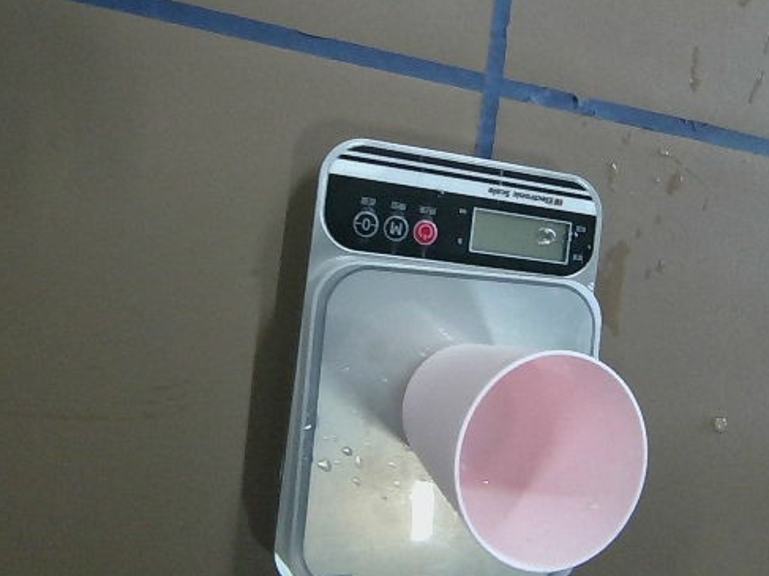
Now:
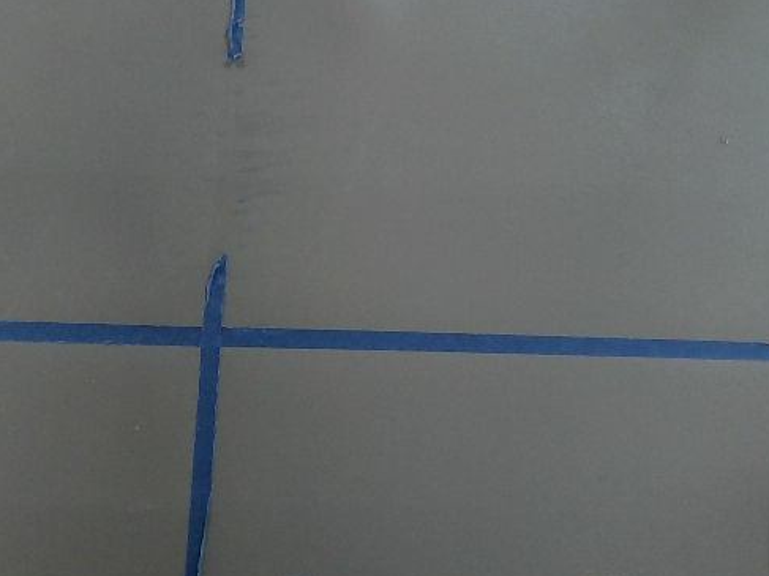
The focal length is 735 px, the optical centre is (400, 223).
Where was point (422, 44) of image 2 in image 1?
out of view
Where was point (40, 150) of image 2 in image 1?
out of view
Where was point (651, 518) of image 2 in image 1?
[111, 200]
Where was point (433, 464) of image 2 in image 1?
out of view
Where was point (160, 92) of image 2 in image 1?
out of view
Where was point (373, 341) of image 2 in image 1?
out of view
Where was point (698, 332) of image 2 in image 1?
[218, 1]
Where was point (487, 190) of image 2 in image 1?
out of view
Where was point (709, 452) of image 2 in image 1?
[202, 139]
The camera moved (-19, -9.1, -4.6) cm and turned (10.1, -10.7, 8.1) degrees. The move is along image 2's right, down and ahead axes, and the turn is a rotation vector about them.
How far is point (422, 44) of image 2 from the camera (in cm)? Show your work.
In image 1: out of view, so can't triangulate
Depth ≈ 41.3 cm
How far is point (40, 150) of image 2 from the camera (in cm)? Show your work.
In image 1: out of view, so can't triangulate
Depth ≈ 37.6 cm
